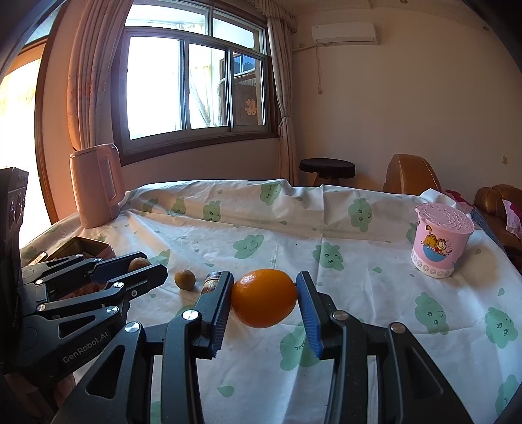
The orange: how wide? 3.7 centimetres
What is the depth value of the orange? 9.9 centimetres
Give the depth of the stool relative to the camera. 182.7 centimetres
